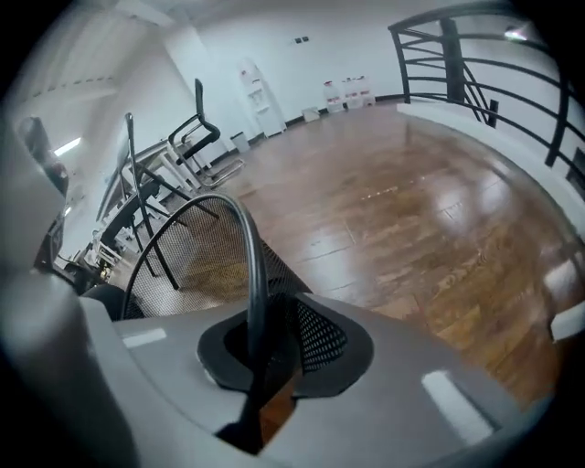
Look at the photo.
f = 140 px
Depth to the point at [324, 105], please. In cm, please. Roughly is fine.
174 centimeters
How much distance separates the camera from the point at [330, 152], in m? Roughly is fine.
0.75 meters
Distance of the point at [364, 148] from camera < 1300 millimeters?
Yep
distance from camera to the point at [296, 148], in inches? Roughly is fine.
40 inches
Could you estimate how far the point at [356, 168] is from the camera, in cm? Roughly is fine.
55 centimeters
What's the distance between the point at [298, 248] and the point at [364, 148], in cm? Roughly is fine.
67 centimeters
